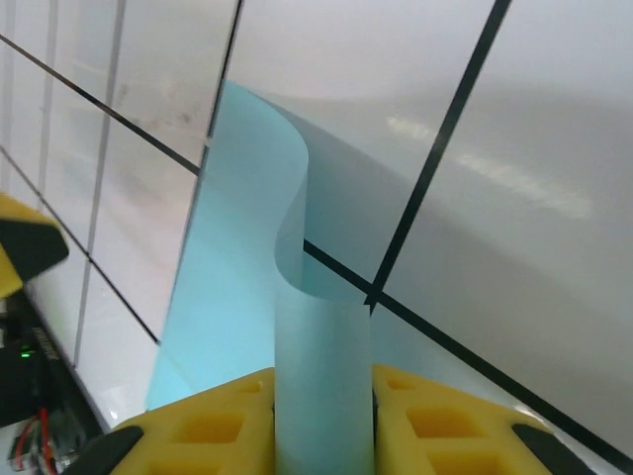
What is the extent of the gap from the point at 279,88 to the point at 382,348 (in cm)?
9.7

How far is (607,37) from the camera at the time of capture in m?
0.081

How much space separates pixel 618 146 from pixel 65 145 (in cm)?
31.4

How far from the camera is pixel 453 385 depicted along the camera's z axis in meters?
0.109

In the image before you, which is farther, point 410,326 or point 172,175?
point 172,175

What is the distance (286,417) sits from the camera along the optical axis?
0.207ft

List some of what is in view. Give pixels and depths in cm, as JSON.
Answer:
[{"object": "sheet", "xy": [238, 298], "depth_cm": 16.6}]

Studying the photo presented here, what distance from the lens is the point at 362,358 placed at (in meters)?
0.065

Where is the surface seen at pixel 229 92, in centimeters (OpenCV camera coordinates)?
(-3.5, -6.1, 15.8)

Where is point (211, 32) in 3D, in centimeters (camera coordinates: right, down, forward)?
(-4.4, -8.8, 16.3)

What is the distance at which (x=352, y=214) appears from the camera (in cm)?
12.6

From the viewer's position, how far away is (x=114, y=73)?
220mm

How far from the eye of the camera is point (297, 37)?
0.134 meters

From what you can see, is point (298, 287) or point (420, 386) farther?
point (298, 287)

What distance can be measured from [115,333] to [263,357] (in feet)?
0.460

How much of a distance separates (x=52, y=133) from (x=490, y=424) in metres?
0.337

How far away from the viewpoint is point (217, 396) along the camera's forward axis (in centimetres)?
7.4

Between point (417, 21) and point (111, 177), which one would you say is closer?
point (417, 21)
